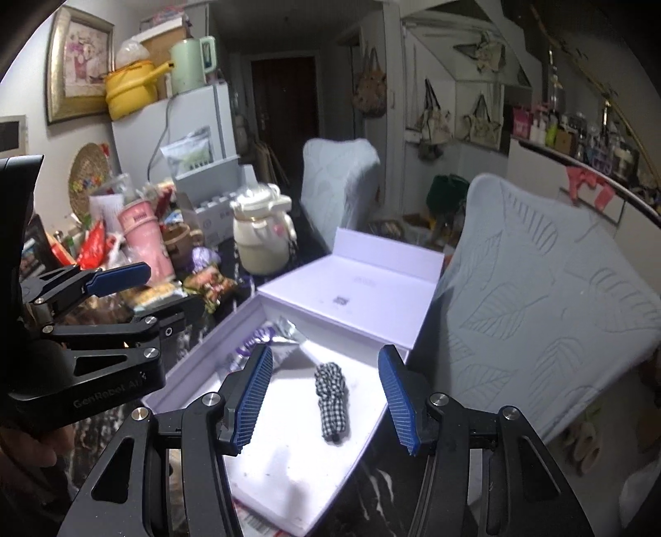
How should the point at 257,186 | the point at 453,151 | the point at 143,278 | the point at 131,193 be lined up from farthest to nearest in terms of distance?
the point at 453,151
the point at 131,193
the point at 257,186
the point at 143,278

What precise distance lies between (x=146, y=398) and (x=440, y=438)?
0.290 metres

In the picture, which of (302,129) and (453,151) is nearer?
(453,151)

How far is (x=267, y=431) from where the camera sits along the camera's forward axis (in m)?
0.244

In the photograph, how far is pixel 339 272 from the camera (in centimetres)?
43.4

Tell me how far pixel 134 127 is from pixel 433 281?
3.701 ft

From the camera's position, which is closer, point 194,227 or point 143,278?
point 143,278

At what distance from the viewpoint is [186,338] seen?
35.9 cm

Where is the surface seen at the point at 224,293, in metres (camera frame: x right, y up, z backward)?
(-0.172, -0.018, -0.409)

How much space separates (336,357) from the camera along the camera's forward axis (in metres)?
0.323

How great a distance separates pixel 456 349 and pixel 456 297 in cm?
10.3

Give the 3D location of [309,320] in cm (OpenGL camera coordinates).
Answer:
(-2.1, -4.9, -32.3)

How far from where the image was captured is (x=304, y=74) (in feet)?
8.882

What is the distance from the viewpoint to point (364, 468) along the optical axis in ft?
0.690

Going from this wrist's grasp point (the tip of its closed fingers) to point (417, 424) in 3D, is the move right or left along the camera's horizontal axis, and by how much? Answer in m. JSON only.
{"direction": "right", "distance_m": 0.029}

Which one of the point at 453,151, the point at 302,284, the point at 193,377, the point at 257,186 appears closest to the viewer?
the point at 193,377

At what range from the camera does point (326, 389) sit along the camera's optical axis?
0.261 meters

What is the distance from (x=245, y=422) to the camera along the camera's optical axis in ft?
0.254

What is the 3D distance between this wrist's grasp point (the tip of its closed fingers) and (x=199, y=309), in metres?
0.088

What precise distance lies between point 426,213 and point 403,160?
53.4cm

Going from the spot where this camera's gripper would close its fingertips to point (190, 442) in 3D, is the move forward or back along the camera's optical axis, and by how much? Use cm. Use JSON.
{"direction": "back", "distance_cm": 7.3}

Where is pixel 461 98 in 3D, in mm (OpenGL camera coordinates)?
(1115, 1515, -1464)

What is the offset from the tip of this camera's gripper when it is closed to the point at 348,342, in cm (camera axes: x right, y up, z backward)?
(2.6, -3.8, -17.7)

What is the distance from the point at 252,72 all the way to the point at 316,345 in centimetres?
381.9

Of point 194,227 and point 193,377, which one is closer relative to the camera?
point 193,377

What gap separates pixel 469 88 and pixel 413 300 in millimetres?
2224

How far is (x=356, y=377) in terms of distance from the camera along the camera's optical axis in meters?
0.298
